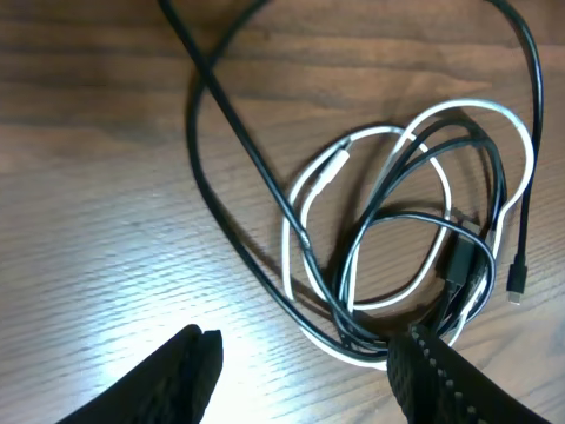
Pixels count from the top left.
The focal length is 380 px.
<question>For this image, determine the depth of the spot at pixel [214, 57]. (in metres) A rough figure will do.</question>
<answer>About 0.17 metres</answer>
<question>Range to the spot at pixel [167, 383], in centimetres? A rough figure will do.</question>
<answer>About 7 centimetres</answer>
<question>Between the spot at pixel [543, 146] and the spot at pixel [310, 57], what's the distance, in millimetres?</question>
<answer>About 179 millimetres</answer>
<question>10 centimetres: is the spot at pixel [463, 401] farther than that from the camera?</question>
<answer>No</answer>
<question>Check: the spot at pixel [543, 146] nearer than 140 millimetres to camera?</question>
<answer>No</answer>
